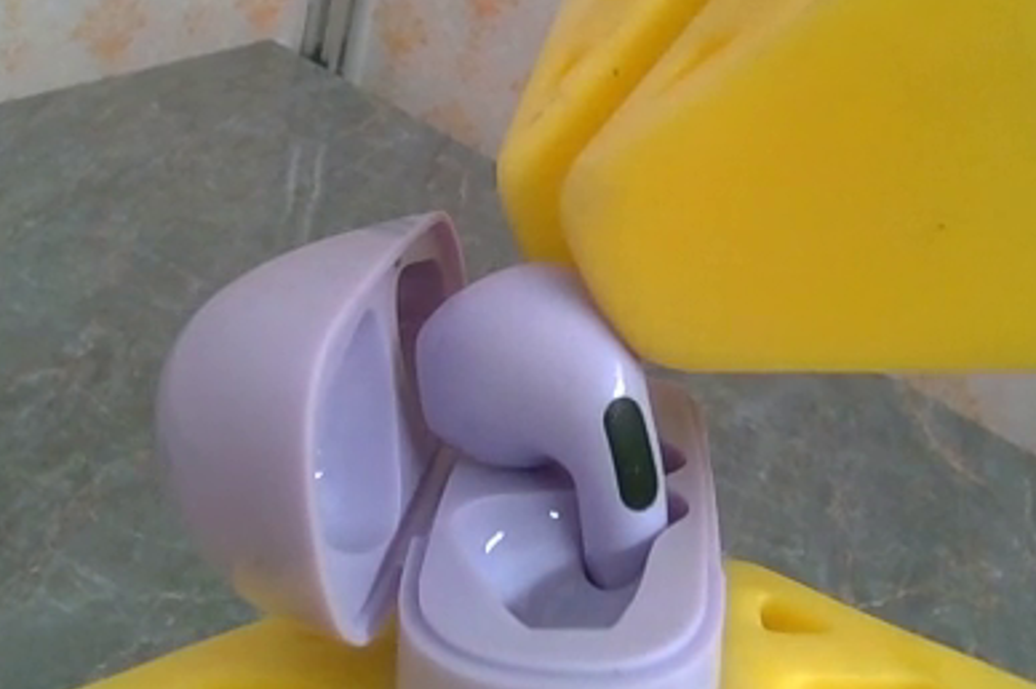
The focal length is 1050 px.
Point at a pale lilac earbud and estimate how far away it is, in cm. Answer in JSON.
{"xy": [556, 404], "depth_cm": 7.2}
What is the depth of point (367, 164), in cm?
71.3
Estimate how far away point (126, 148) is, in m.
0.645
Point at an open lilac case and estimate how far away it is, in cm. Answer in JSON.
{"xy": [556, 684], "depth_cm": 5.6}
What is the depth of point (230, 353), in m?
0.063
